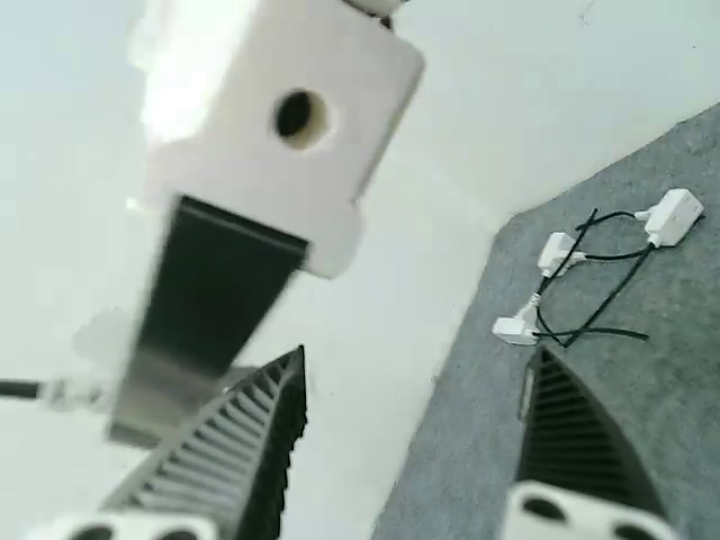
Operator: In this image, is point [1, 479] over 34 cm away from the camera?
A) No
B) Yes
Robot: B) Yes
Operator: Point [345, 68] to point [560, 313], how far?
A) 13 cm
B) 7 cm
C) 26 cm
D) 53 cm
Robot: D) 53 cm
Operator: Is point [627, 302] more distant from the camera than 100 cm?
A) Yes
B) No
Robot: B) No
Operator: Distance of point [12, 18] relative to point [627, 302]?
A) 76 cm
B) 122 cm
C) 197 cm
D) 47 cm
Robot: A) 76 cm
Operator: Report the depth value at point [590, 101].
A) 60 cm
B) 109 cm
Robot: A) 60 cm
